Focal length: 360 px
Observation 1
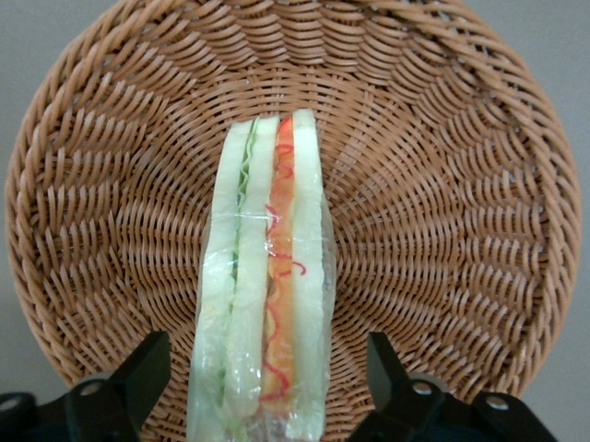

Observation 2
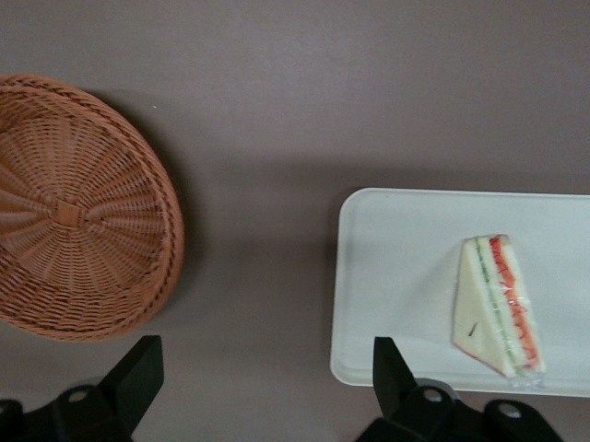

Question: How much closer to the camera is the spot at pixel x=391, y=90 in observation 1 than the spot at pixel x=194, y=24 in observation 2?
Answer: 16.0 centimeters.

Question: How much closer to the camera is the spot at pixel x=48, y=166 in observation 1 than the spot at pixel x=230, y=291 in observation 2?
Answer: 26.8 centimeters.

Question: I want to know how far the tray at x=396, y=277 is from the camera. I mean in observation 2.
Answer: About 42.9 centimeters.

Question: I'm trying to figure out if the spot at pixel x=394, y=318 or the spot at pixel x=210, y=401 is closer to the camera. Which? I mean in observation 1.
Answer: The spot at pixel x=210, y=401.

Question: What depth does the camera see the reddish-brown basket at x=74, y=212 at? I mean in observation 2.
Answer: About 41.5 centimeters.

